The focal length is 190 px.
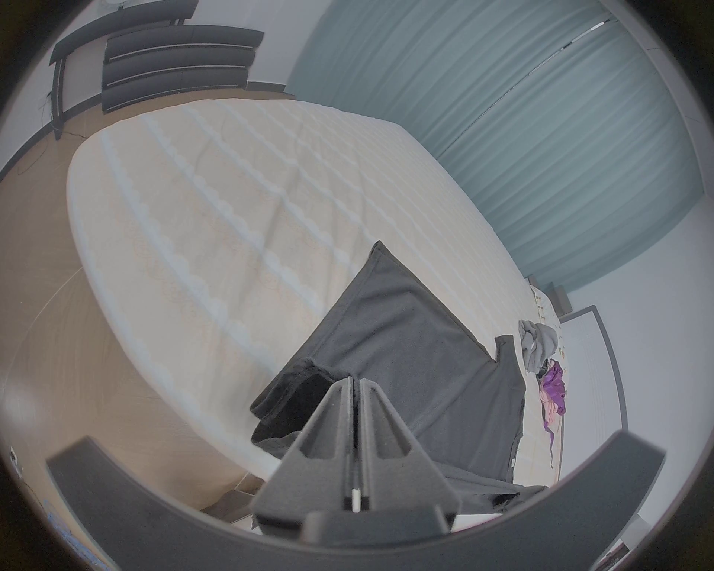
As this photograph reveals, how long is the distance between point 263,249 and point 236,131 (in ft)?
0.817

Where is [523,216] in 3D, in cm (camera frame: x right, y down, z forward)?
(131.2, -54.3, 116.5)

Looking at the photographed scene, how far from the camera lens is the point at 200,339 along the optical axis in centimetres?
13.1

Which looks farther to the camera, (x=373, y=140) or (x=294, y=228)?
(x=373, y=140)

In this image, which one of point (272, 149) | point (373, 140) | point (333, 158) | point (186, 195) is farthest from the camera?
point (373, 140)

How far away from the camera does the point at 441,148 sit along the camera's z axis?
120.4cm

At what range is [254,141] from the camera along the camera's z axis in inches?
10.03

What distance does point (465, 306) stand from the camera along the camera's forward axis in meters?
0.388

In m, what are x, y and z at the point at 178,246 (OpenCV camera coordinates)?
(-0.170, -0.038, 0.143)

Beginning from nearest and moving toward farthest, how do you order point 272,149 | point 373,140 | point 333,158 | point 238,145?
point 238,145
point 272,149
point 333,158
point 373,140

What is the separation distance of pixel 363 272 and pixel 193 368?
0.706 ft

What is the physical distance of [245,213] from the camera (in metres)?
0.197

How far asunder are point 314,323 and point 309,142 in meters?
0.363

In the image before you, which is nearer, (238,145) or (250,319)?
(250,319)

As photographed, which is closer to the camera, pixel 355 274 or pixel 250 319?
pixel 250 319

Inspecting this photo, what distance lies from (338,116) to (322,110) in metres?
0.060

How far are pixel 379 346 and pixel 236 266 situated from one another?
17.9 centimetres

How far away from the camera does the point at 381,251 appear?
0.295 m

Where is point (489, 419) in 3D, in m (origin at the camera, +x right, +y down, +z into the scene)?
(0.267, 0.268, 0.287)

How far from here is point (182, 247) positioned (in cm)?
14.5

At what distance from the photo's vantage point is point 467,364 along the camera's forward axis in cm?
30.4

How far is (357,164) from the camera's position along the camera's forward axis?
0.394 metres

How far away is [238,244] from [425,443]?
0.324 meters
